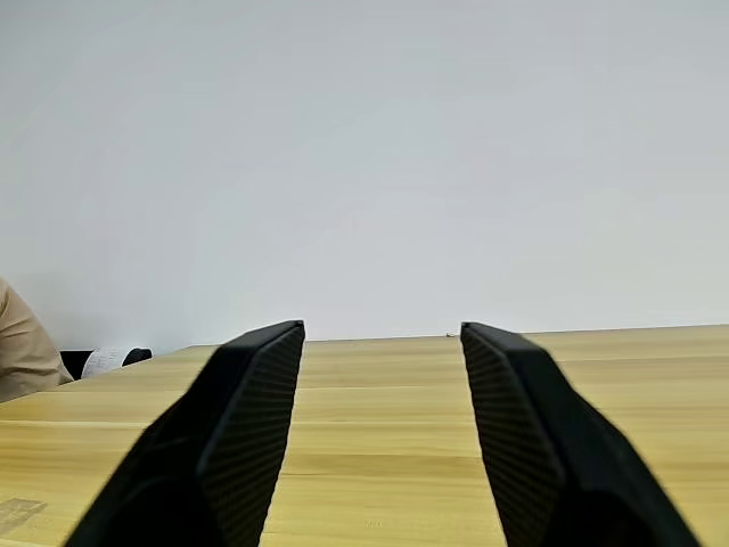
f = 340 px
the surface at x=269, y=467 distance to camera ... 7.7 cm
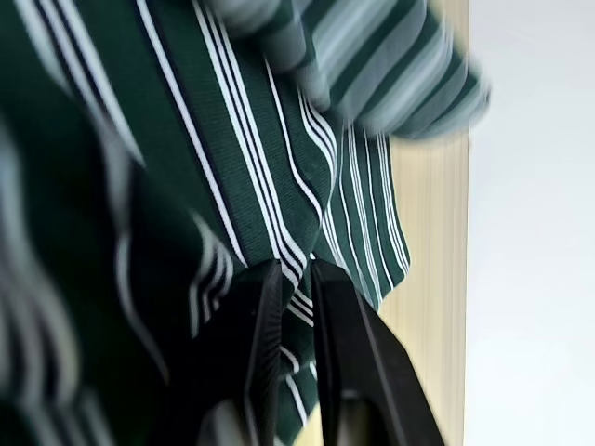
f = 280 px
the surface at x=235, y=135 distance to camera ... 9.1 cm
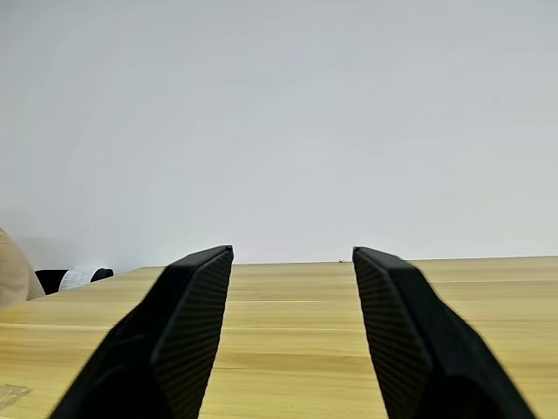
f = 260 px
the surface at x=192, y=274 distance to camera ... 6.9 cm
